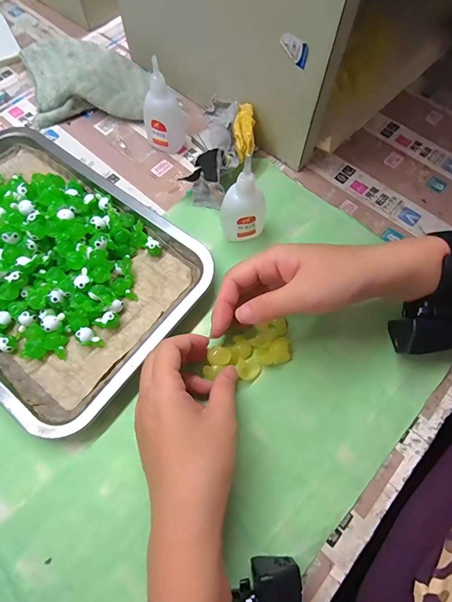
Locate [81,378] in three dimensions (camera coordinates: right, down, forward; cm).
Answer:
(-12.4, 6.7, 29.3)

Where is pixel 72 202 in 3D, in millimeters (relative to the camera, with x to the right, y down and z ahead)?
(-143, -92, 317)

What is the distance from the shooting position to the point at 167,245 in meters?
0.34

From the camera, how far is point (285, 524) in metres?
0.25

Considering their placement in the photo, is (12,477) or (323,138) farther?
(323,138)

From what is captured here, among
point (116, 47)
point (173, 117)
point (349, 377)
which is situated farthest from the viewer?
point (116, 47)

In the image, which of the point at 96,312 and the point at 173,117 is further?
the point at 173,117

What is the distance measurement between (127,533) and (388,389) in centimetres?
23.7

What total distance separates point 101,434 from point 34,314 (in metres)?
0.12

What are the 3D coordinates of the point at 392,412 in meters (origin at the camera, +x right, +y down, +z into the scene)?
(0.139, 0.093, 0.284)

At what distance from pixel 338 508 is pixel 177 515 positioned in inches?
5.10

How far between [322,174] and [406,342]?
214 mm

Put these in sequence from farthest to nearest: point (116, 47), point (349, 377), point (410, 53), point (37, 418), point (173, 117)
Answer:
point (116, 47), point (410, 53), point (173, 117), point (349, 377), point (37, 418)

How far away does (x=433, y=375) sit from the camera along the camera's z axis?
295 millimetres

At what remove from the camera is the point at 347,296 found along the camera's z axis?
0.24 m

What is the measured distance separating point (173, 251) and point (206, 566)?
0.25 metres

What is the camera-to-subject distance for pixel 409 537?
0.27 meters

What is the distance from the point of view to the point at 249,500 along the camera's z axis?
26.0 centimetres

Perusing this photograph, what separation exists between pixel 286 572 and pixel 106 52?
57.0 cm

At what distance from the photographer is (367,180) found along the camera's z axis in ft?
1.25

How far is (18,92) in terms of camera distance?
17.01 inches

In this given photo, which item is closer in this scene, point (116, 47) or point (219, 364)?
point (219, 364)

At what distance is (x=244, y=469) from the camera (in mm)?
267
